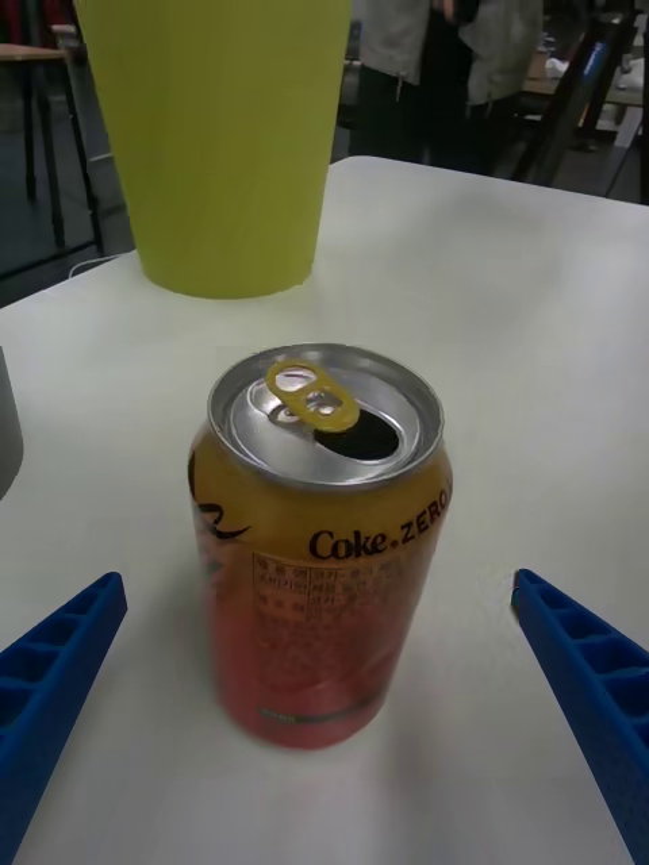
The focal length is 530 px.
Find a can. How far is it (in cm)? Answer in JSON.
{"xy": [318, 511], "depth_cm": 10.7}
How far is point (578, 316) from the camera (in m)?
0.452
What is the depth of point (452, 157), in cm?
161.8
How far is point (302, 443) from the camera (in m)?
0.116
